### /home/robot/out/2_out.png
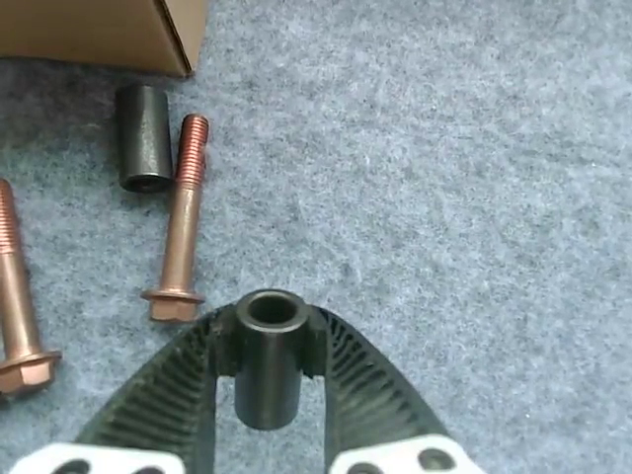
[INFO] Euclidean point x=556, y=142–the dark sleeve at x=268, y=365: 139 millimetres
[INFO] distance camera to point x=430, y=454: 75 millimetres
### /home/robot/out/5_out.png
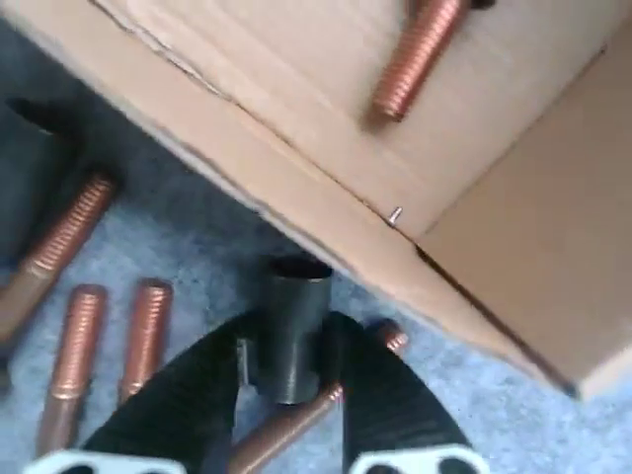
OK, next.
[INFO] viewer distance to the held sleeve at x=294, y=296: 105 millimetres
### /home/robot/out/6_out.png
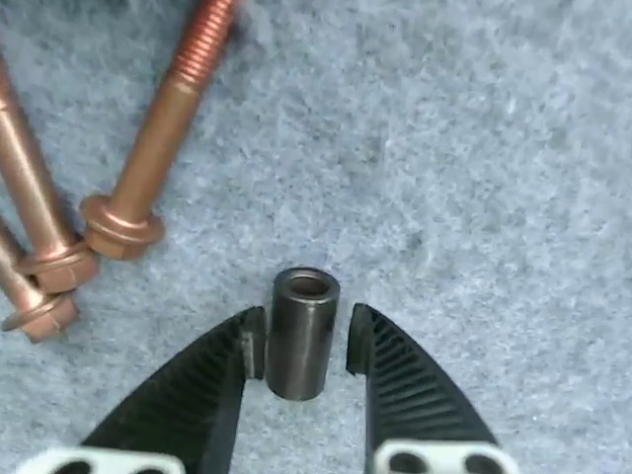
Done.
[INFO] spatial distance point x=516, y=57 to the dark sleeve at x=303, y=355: 87 millimetres
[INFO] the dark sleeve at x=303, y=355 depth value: 112 millimetres
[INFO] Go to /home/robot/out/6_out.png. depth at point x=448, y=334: 136 millimetres
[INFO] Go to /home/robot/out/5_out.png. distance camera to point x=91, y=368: 127 millimetres
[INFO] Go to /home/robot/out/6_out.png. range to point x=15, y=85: 108 millimetres
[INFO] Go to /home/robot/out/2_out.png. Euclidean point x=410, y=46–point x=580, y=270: 106 millimetres
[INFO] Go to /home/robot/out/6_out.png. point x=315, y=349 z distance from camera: 112 millimetres
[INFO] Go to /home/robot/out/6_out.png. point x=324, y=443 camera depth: 155 millimetres
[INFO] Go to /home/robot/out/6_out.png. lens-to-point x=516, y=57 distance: 104 millimetres
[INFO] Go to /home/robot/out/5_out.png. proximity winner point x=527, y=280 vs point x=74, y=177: point x=527, y=280
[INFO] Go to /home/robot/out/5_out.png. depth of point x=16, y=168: 101 millimetres
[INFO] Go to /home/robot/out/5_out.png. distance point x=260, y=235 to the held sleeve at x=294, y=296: 25 millimetres
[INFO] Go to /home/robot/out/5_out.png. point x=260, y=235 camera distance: 123 millimetres
